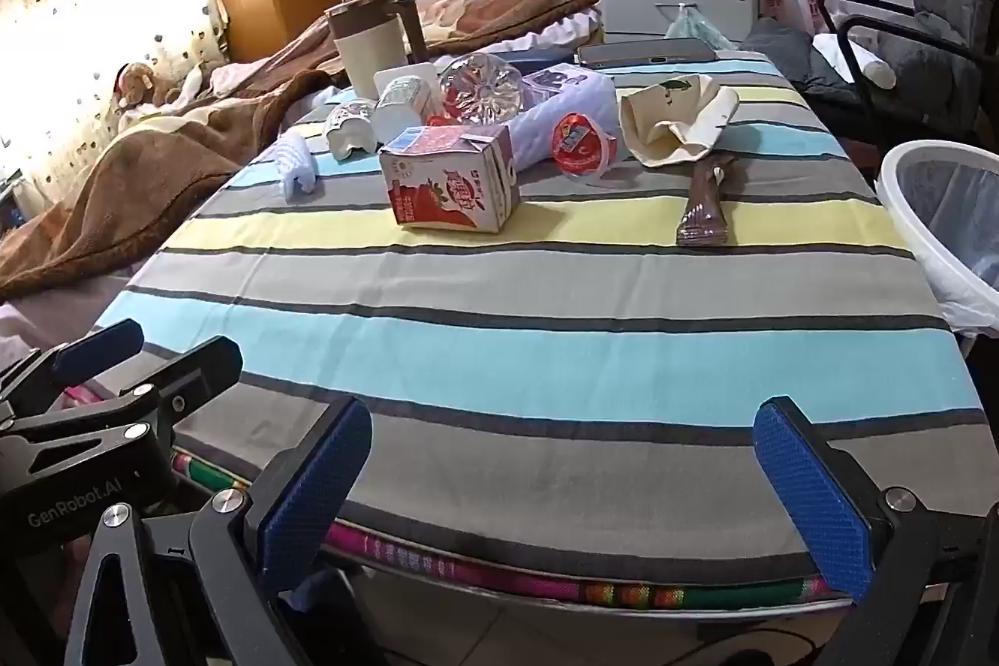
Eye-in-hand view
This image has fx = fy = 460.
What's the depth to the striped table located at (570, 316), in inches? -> 7.8 in.
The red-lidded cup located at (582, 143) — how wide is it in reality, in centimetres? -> 4.1 cm.
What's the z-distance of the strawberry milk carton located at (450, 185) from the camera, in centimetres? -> 24.2 cm.
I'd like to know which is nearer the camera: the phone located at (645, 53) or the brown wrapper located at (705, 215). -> The brown wrapper.
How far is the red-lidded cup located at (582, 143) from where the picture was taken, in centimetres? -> 28.0 cm.
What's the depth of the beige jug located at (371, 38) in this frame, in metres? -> 0.457 m.
